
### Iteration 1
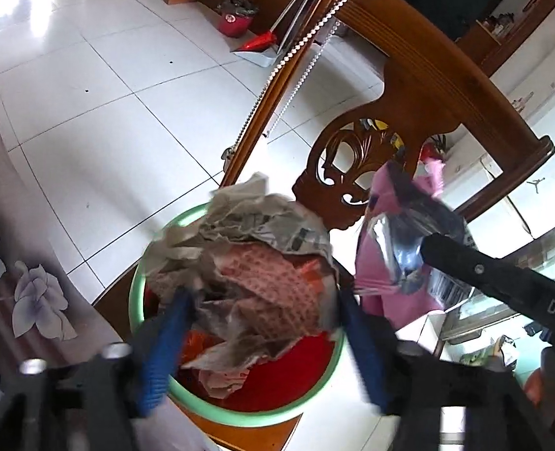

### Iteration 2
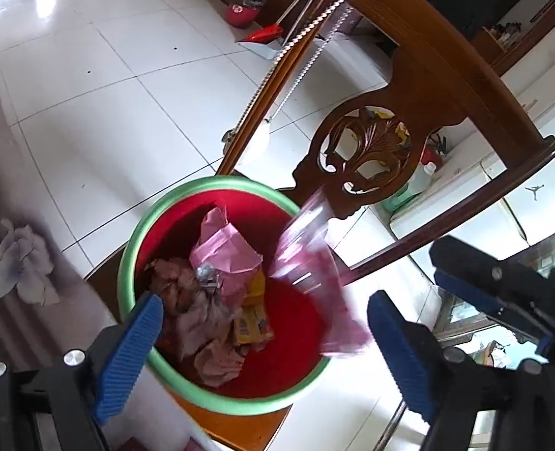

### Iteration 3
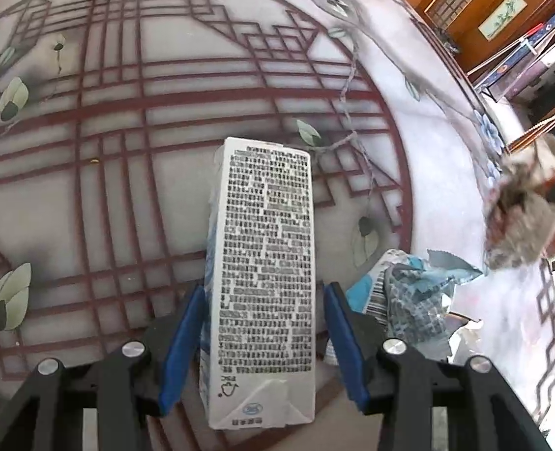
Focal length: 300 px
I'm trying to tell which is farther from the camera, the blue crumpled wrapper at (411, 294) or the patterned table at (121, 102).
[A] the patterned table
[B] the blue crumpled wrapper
A
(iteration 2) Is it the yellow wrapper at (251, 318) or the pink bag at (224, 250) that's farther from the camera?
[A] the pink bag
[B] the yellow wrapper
B
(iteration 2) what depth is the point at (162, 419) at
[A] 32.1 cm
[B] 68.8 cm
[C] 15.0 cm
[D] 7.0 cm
C
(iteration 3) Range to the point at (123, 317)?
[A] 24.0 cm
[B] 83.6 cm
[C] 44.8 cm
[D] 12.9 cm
D
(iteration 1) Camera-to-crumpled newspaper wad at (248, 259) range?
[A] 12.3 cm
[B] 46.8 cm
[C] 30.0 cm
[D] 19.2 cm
A
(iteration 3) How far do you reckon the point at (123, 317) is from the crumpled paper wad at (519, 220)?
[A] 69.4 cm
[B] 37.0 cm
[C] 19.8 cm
C
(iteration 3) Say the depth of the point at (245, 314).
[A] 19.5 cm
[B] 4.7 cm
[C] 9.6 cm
C
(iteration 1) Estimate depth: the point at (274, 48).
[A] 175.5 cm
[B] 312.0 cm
A
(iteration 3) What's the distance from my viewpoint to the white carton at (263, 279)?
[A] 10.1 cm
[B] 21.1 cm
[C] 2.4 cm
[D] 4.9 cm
A
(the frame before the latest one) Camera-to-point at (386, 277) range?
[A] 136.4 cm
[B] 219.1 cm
A
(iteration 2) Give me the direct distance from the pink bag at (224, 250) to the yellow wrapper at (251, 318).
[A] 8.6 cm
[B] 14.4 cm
B
